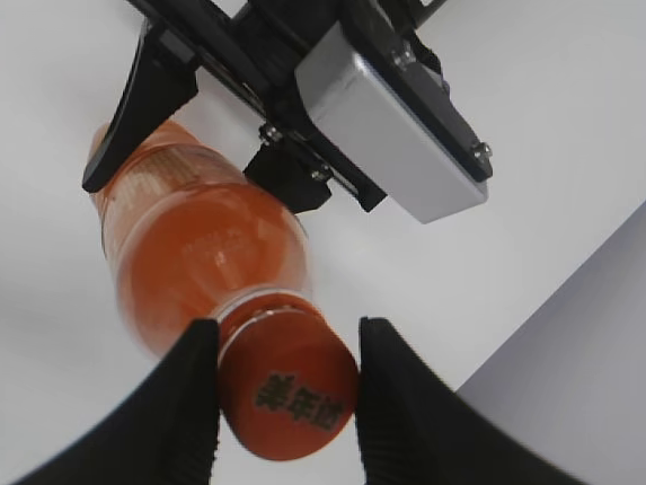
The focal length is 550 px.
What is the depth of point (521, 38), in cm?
39.8
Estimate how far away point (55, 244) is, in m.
0.33
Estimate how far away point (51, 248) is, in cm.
33.1
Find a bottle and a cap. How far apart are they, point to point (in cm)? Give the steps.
Bottle: pixel (202, 246), depth ≈ 15.7 cm
Cap: pixel (288, 376), depth ≈ 10.8 cm
Offset in the image plane ≈ 3.6 cm
Depth offset = 15.7 - 10.8 = 4.9 cm
Distance = √(offset in the image plane² + depth offset²) = √(3.6² + 4.9²) = 6.1 cm
